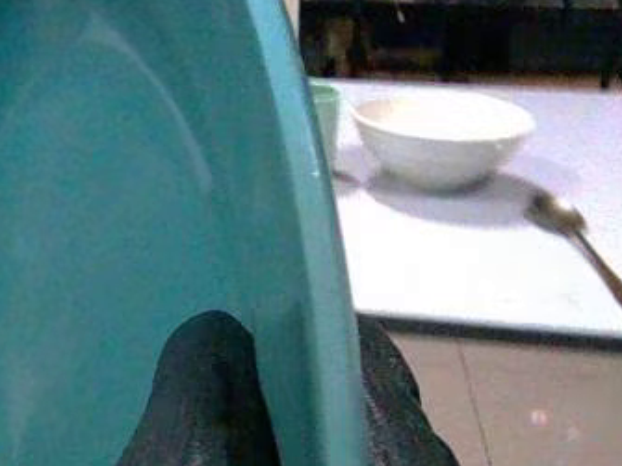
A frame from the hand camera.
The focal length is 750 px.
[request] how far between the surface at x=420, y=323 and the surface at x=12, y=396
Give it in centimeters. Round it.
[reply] 34 centimeters.
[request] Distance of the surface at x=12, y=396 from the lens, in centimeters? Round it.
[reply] 16 centimeters.
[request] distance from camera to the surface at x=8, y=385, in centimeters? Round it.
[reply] 16 centimeters.
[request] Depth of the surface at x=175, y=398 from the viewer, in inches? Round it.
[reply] 3 inches.
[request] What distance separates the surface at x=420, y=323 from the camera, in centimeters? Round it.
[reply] 47 centimeters.
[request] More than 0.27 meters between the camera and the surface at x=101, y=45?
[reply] No.
